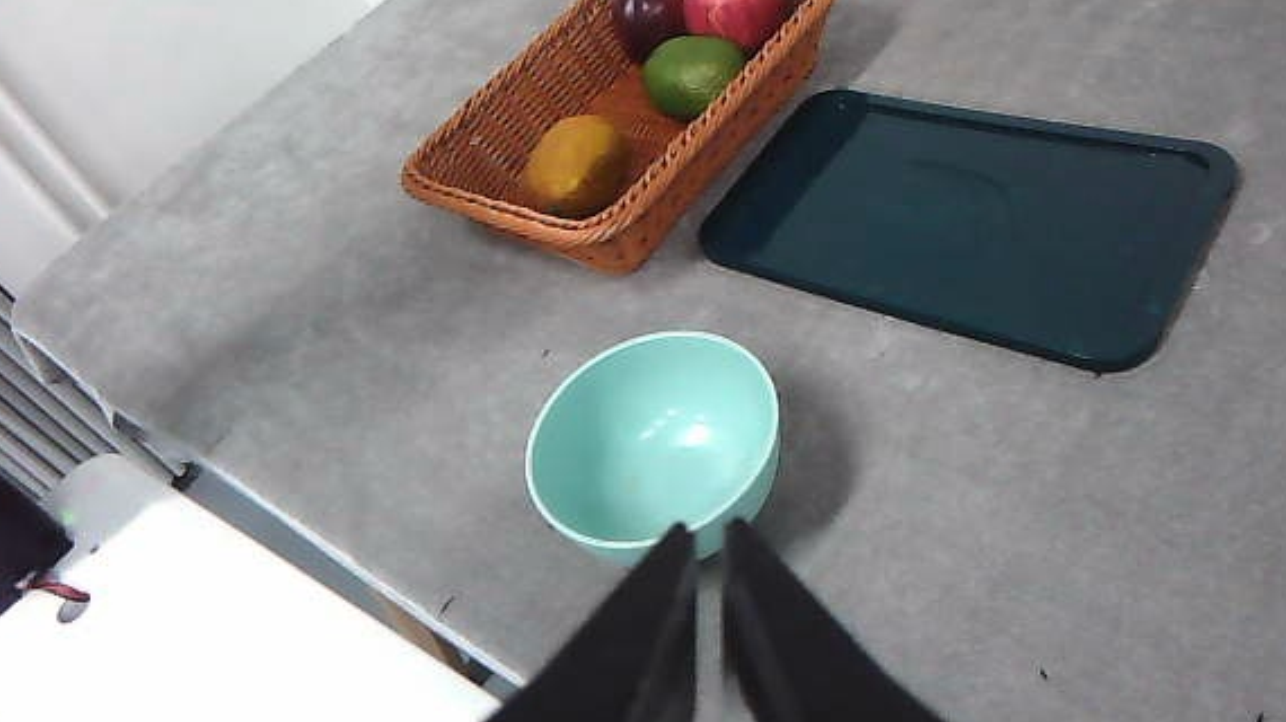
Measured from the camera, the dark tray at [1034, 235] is 54.3 centimetres away.
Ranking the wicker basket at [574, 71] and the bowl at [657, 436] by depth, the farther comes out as the wicker basket.
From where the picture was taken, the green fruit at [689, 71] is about 65.0 centimetres away.
